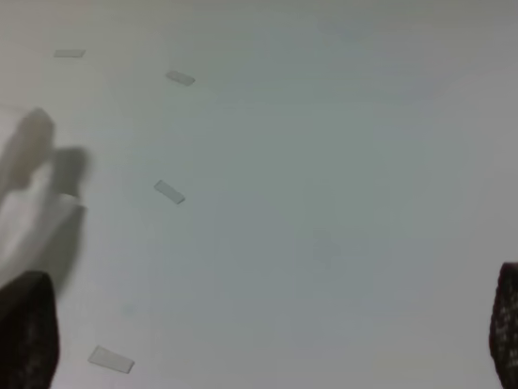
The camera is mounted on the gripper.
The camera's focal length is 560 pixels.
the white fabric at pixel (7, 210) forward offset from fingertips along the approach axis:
250 millimeters
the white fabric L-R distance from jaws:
170 millimeters to the left
